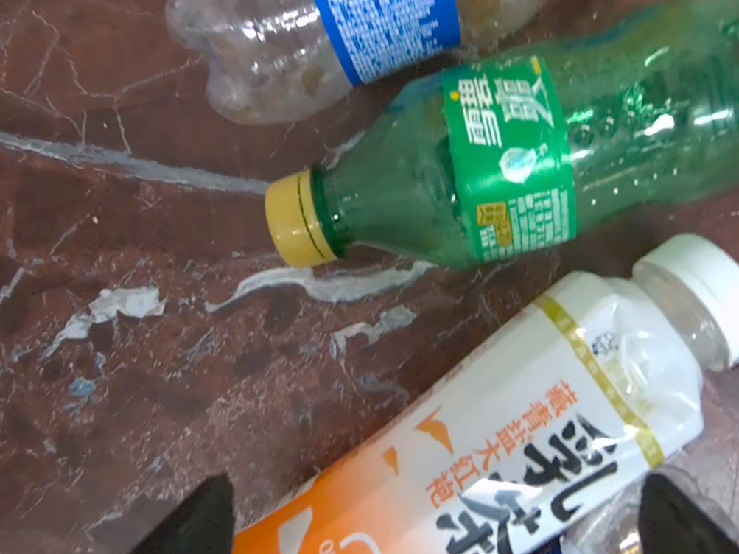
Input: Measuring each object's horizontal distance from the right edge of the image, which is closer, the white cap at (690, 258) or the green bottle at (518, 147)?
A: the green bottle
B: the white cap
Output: B: the white cap
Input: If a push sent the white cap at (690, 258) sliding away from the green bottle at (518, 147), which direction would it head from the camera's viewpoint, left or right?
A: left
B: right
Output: B: right
